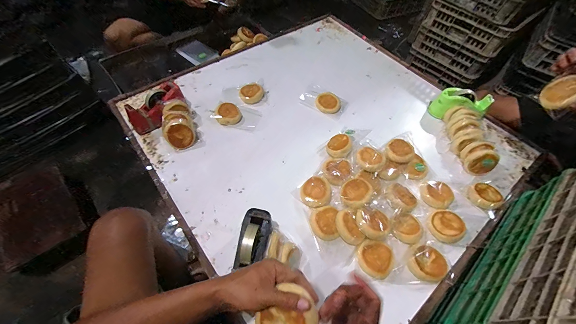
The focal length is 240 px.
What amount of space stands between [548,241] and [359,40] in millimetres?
1108

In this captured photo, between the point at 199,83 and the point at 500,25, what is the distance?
4.680 ft

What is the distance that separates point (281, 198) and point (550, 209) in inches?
26.07

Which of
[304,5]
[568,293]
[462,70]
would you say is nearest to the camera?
[568,293]

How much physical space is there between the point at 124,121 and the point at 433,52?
63.84 inches

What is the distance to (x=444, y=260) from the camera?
2.131ft

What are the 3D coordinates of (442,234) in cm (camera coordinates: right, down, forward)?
(43.7, 20.6, 68.9)

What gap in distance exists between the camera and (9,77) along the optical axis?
2.665 feet

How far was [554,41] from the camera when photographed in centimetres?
109.3

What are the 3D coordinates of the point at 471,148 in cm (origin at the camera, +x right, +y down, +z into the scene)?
(62.0, -4.6, 82.4)

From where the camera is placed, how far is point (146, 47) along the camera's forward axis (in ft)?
4.367

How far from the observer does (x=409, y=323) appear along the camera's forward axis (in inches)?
23.11

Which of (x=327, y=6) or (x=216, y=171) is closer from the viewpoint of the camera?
(x=216, y=171)

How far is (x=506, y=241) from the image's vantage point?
62.1 cm

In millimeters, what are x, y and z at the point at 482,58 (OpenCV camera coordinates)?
(1003, -535, 1256)

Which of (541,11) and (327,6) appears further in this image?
(327,6)

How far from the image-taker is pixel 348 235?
683 mm

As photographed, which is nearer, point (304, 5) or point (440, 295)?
point (440, 295)

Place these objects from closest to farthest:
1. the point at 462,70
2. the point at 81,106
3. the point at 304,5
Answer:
the point at 81,106
the point at 462,70
the point at 304,5

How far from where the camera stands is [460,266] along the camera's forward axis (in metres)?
0.655

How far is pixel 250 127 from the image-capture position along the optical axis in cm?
91.6

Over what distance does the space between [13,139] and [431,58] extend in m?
1.994

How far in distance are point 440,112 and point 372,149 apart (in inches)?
15.37
